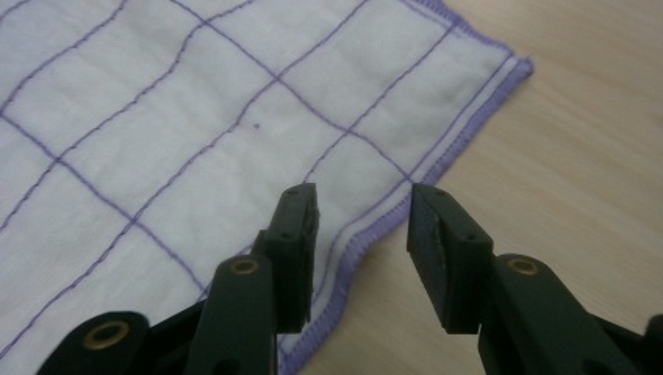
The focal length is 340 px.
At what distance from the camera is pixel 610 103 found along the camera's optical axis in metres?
0.168

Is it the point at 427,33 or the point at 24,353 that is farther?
the point at 427,33

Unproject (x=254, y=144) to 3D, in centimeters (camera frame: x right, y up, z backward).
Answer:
(-3.6, 2.0, -16.0)

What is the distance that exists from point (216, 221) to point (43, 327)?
0.077 metres

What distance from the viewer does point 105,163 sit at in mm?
156

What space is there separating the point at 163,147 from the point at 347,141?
8.6 cm

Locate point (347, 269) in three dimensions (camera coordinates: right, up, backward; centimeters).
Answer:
(0.7, -3.4, -13.9)

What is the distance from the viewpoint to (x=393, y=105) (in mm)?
167

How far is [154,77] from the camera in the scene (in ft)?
0.562

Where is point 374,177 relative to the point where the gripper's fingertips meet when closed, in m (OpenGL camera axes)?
(0.011, 0.011, -0.043)

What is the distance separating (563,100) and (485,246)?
0.140 metres

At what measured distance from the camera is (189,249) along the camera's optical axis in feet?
0.470

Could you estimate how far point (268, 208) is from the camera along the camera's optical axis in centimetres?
14.9

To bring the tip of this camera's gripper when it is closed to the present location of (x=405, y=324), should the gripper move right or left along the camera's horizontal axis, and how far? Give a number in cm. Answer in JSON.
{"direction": "right", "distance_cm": 2.1}

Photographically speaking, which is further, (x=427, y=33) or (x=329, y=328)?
(x=427, y=33)

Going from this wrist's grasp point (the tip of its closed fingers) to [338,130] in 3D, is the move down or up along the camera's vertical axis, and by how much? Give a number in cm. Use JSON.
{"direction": "up", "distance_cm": 3.4}

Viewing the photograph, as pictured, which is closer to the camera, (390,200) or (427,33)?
(390,200)

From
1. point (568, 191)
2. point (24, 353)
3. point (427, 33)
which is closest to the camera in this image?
point (24, 353)

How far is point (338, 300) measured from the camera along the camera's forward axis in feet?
0.445

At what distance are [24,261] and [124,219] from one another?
4.3 centimetres

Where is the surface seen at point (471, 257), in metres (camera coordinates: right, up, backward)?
(0.030, -0.015, -0.072)

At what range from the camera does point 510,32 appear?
0.183 metres

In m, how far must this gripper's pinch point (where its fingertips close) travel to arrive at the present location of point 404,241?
0.043

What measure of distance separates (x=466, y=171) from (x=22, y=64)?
0.747 feet

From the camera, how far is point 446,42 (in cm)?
18.0

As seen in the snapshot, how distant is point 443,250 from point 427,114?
10.2 cm

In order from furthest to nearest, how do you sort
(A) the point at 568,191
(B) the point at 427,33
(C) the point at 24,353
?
(B) the point at 427,33 > (A) the point at 568,191 > (C) the point at 24,353
